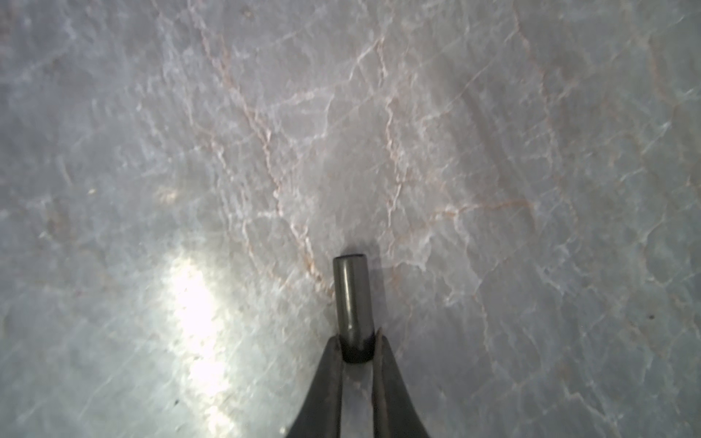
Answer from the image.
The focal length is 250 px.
<question>Is the surface at column 162, row 148 less than 5 cm out from the lens? True or false?</question>
<answer>False.</answer>
<question>Is the black pen cap seen at column 351, row 300 less than 3.6 cm out from the lens? True or false?</question>
<answer>False.</answer>
<question>Is the surface at column 613, row 68 less than 4.4 cm out from the lens? True or false?</question>
<answer>False.</answer>
<question>Is the surface at column 472, row 397 less than 20 cm out from the lens? True or false?</question>
<answer>True.</answer>
<question>Is the surface at column 171, row 341 less than 7 cm out from the lens? True or false?</question>
<answer>False.</answer>
<question>Is the surface at column 321, row 171 less than 20 cm out from the lens? True or false?</question>
<answer>True.</answer>
